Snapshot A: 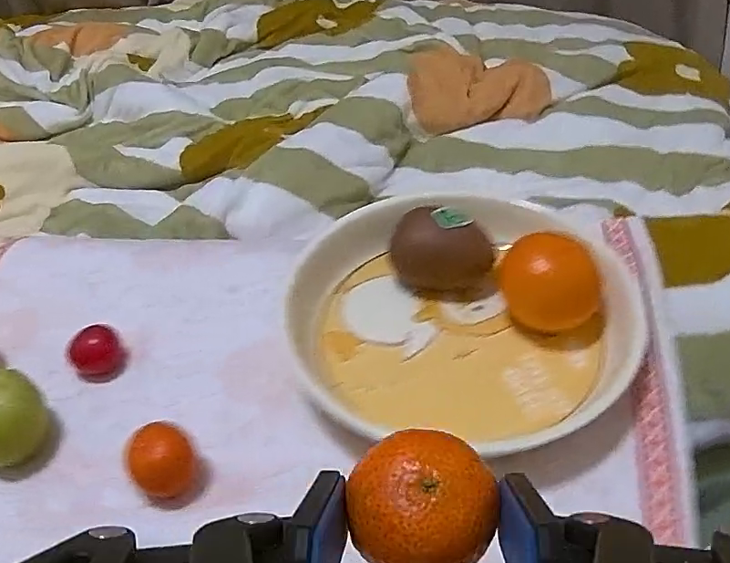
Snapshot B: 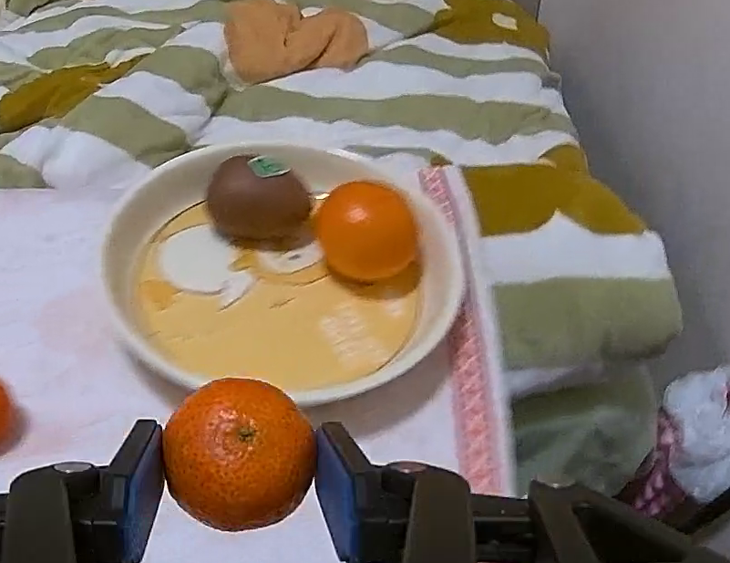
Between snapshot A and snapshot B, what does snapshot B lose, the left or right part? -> left
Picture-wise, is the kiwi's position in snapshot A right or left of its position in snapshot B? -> right
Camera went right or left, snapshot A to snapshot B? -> right
